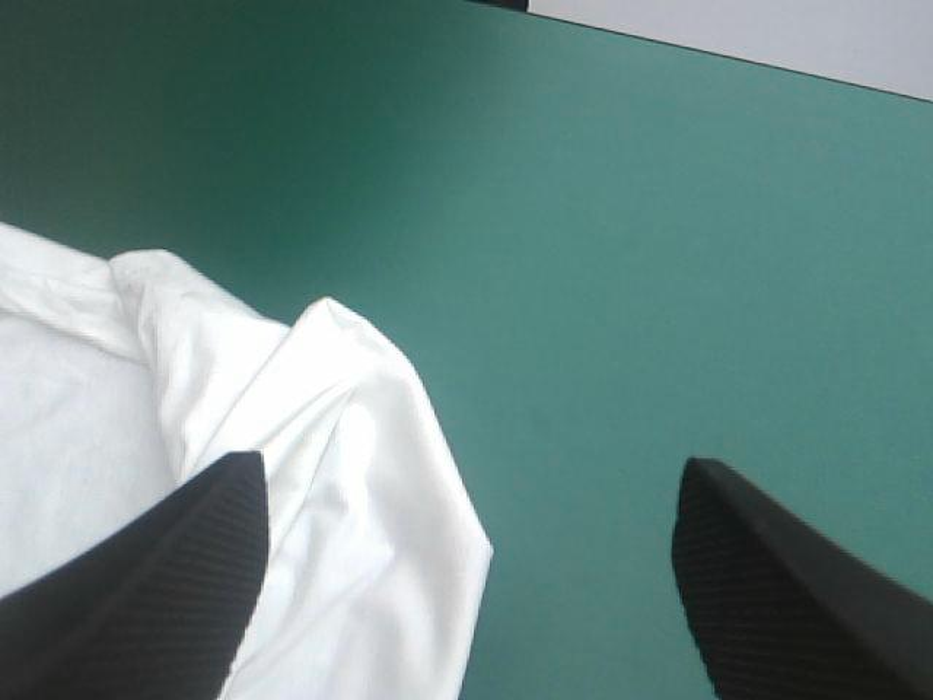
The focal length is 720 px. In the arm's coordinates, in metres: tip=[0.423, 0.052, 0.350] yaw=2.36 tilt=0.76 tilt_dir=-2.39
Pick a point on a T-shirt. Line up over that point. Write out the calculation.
T-shirt: at (292, 436)
Going straight down, the gripper lands at: (447, 579)
Error right in the image ≈ -0.082 m
Error up in the image ≈ 0.069 m
Image right, in the arm's axes = (cos(yaw), sin(yaw)) = (cos(2.36), sin(2.36)) = (-0.710, 0.704)
Image up, in the arm's axes = (-sin(yaw), cos(yaw)) = (-0.704, -0.710)
Move = error right × image right + error up × image up = -0.082 × (-0.710, 0.704) + 0.069 × (-0.704, -0.710) = (0.010, -0.107) m
New position = tip + move = (0.423, 0.052) + (0.010, -0.107) = (0.433, -0.055) m
Length of the move = √(0.010² + (-0.107)²) = 0.107 m
Lined up before the move (within 0.02 m)? 0.107 ≥ 0.02, so no
